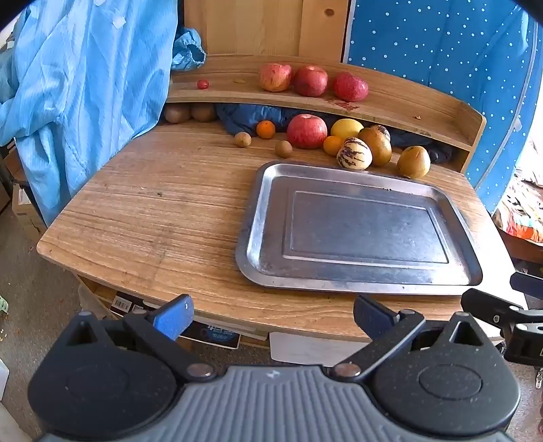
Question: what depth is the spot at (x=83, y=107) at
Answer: 30.0 cm

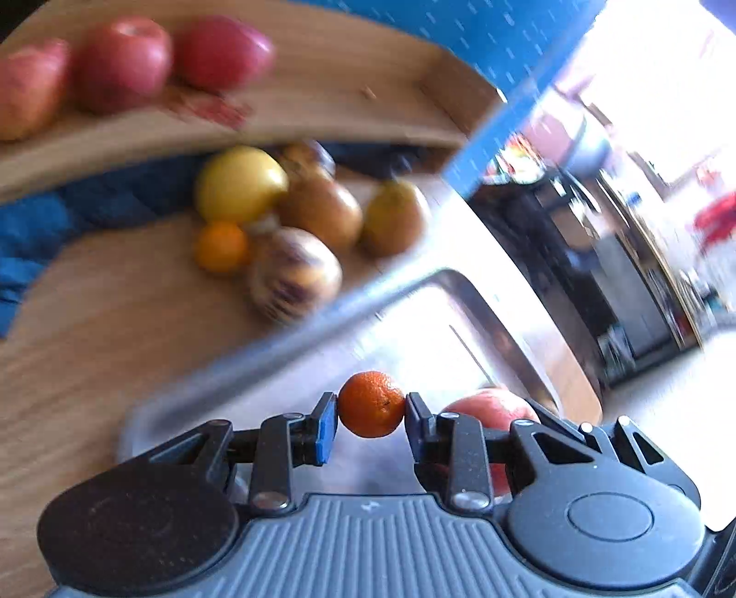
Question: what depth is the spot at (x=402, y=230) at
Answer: 25.0 cm

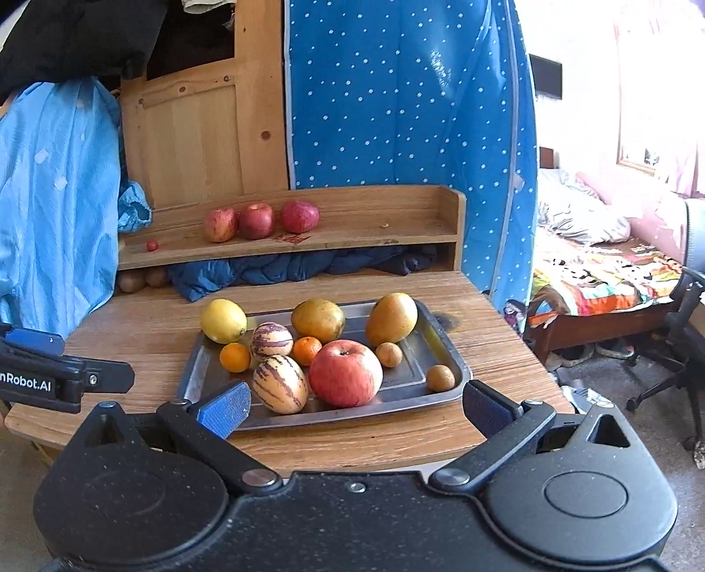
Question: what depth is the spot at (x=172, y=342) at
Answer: 40.5 cm

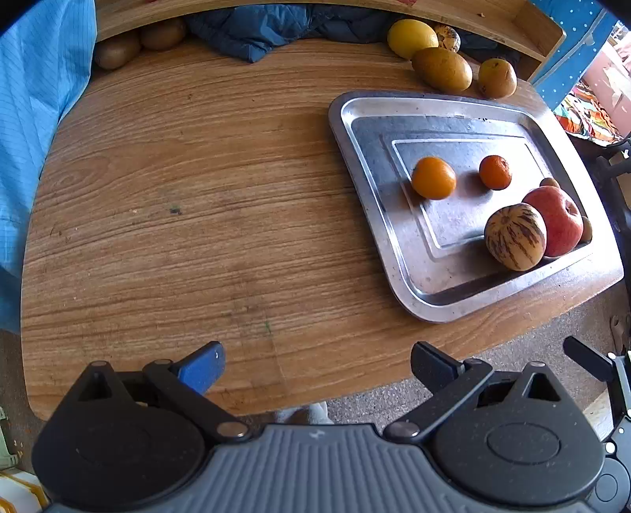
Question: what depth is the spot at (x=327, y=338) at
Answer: 18.2 cm

